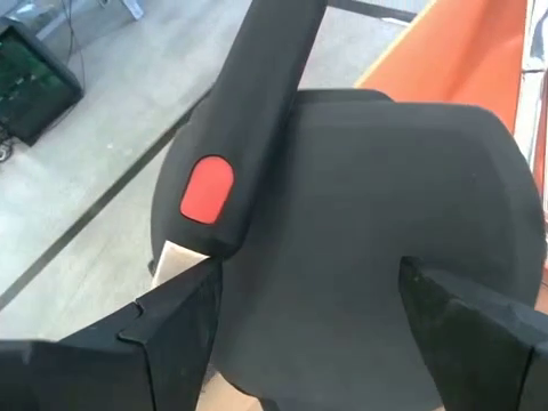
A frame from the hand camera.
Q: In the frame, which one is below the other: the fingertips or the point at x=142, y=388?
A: the point at x=142, y=388
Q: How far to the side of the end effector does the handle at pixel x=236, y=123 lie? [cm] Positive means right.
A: -2.3
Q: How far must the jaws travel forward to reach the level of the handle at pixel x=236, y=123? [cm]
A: 1.3
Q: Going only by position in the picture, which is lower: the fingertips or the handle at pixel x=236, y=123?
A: the fingertips
